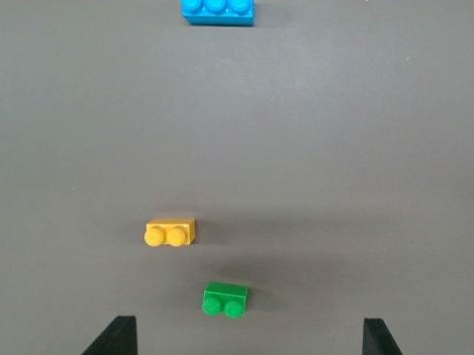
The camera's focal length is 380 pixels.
For the fingers to line up with the yellow block, the hand should shift 12.6 cm to the left.
The approach depth from the fingertips to the yellow block is about 36.3 cm.
